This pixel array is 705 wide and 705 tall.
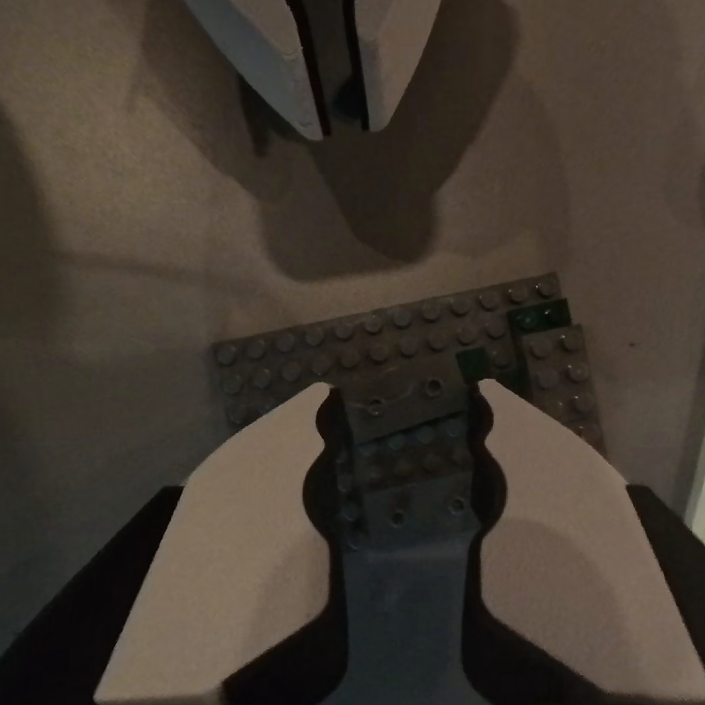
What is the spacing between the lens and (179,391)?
0.157 meters

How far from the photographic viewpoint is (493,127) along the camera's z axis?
15.9cm

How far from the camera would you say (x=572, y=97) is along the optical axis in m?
0.158

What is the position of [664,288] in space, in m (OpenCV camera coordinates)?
(0.088, -0.017, 0.150)

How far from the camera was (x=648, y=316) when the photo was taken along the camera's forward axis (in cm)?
14.9

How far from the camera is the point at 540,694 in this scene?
0.060 metres

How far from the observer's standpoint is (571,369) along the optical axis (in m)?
0.135

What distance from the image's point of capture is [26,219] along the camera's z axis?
16.6 cm

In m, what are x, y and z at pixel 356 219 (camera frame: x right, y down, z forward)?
(0.002, -0.034, 0.159)

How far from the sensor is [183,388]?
157mm

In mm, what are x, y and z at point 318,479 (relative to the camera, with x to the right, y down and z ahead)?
(-5, 24, 97)

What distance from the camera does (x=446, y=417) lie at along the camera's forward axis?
0.480 feet
